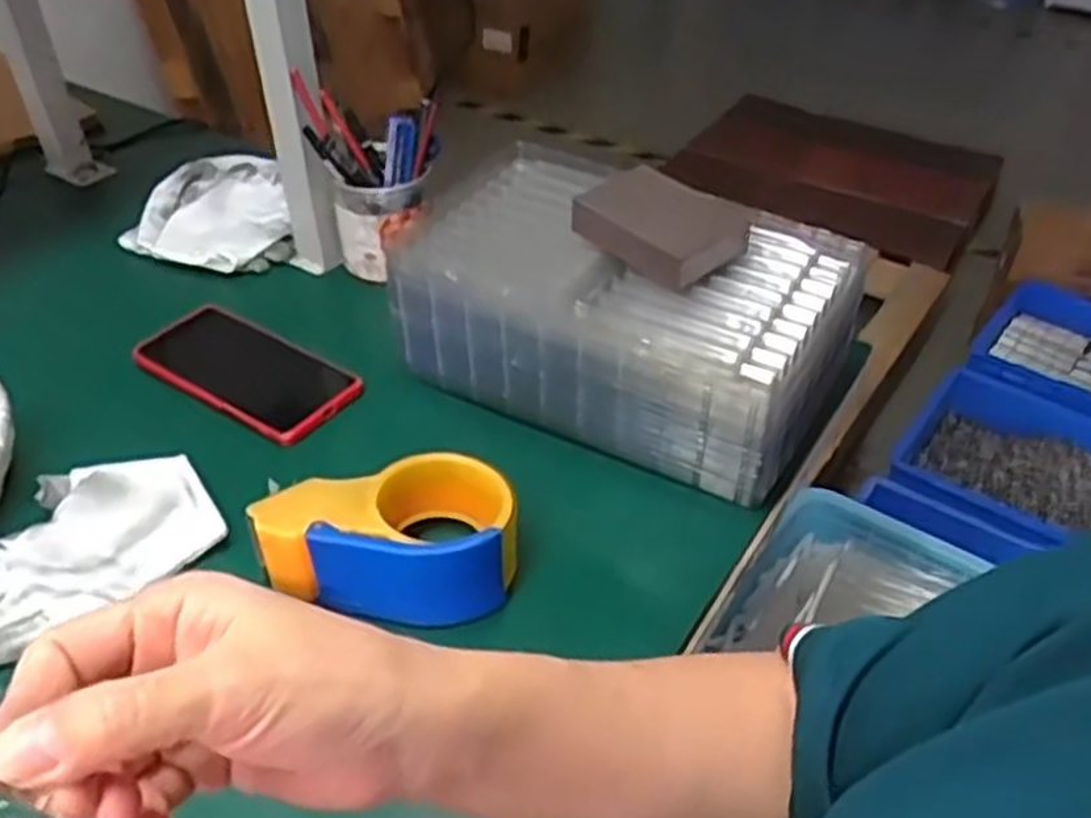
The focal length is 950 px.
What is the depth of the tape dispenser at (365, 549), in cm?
53.7
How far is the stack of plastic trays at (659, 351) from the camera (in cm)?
65.9
